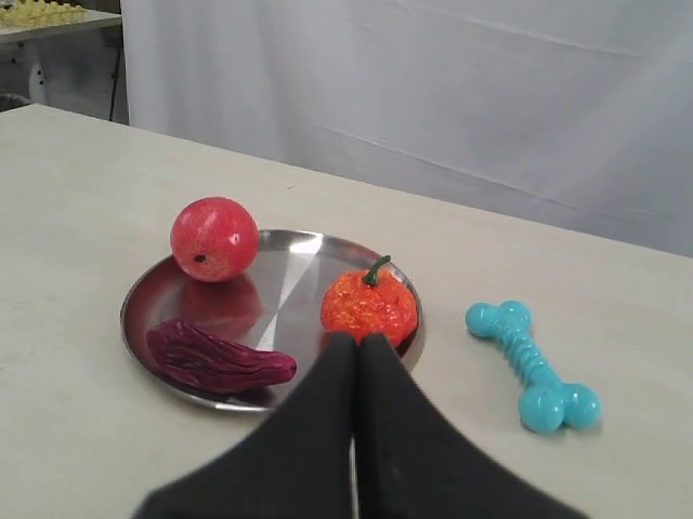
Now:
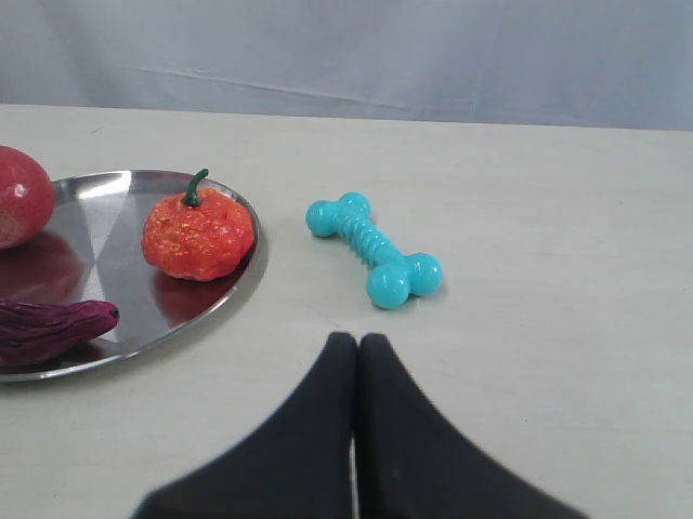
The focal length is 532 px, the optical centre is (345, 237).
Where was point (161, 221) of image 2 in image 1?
[343, 293]
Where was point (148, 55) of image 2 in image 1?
[340, 120]
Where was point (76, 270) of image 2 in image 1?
[259, 314]
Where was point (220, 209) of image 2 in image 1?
[394, 293]
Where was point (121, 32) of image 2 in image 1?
[322, 97]
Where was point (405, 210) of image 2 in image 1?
[566, 329]
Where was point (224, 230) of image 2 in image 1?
[394, 315]
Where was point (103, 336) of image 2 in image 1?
[279, 385]
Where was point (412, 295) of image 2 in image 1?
[564, 424]
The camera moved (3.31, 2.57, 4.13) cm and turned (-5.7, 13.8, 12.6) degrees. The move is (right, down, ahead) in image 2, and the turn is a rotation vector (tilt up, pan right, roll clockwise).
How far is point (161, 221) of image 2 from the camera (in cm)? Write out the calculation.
Same point in image 1: (343, 293)
Lens distortion: small
With the camera's turn undone = (343, 293) rotated by (5.7, -13.8, -12.6) degrees = (220, 254)
Shift in x = 220 - 161 = 59 px
Pixels from centre = 220 - 345 = -125 px
Depth = (focal length * move right - pixels from centre * move ahead) / shift = (532 * 3.31 - (-125) * 4.13) / 59 = (1760.92 - (-516.25)) / 59 = 2277.17 / 59 = 38.6 cm
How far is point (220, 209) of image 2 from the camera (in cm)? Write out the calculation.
Same point in image 1: (394, 293)
Lens distortion: small
With the camera's turn undone = (394, 293) rotated by (5.7, -13.8, -12.6) degrees = (271, 242)
Shift in x = 271 - 220 = 51 px
Pixels from centre = 271 - 345 = -74 px
Depth = (focal length * move right - pixels from centre * move ahead) / shift = (532 * 3.31 - (-74) * 4.13) / 51 = (1760.92 - (-305.62)) / 51 = 2066.54 / 51 = 40.5 cm
